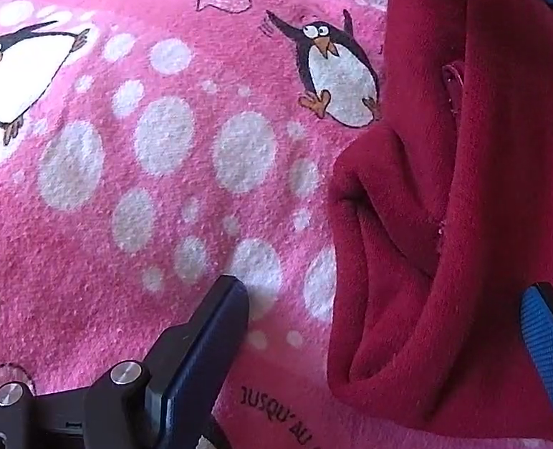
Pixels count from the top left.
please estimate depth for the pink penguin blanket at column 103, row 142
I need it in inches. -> 4.5 in
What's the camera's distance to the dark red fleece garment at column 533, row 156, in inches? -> 4.6 in
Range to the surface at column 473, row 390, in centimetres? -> 10.9 cm
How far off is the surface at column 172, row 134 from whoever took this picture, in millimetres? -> 121 mm
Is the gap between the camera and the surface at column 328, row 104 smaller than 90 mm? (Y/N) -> N
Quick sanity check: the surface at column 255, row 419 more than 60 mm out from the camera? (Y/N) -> Y
